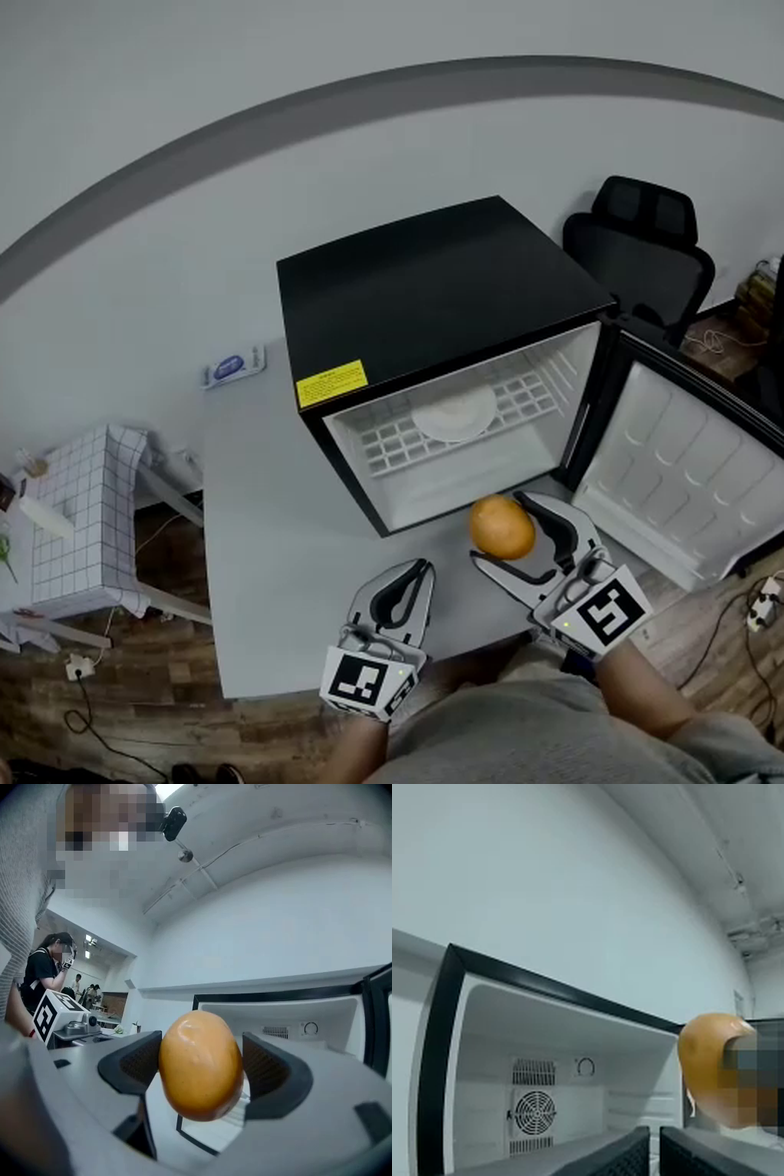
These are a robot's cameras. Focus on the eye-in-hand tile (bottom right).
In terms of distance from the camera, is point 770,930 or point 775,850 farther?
point 770,930

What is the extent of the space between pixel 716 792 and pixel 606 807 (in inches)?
36.37

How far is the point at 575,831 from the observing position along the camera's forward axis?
1325mm

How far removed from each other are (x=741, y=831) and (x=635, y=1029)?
2420 mm

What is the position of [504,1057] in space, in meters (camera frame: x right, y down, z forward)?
(-0.148, 0.129, 0.409)

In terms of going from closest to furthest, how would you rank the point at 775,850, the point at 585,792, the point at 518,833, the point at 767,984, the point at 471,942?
the point at 471,942, the point at 518,833, the point at 585,792, the point at 775,850, the point at 767,984

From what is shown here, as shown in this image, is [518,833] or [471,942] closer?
[471,942]

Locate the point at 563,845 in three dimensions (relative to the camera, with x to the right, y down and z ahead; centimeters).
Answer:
(-15.3, -70.5, 123.2)

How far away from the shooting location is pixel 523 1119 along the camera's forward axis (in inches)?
15.44

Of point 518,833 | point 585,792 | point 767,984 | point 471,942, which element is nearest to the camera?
point 471,942

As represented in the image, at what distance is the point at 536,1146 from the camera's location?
0.386 metres

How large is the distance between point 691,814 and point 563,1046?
209.9 cm

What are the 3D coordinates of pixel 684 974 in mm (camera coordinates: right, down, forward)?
(730, -53, 1740)

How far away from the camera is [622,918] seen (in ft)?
4.583

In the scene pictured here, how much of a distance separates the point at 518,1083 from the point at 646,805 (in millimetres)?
2108

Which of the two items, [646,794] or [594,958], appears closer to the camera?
[594,958]

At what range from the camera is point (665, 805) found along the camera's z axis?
1.659m

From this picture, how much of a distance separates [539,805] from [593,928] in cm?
72.7

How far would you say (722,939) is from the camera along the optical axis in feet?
8.701

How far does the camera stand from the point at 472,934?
848 mm

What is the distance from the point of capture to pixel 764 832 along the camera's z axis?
66.69 inches

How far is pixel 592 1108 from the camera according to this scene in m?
0.490

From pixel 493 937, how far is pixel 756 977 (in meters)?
3.598
